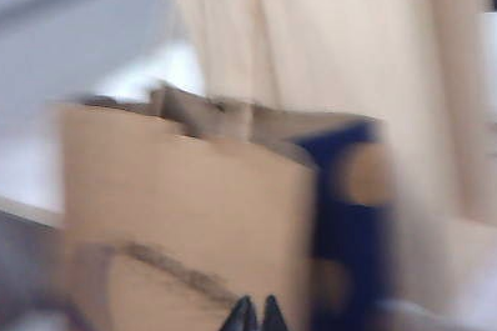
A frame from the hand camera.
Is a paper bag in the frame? Yes
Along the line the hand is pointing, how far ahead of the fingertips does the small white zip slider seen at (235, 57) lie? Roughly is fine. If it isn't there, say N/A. N/A
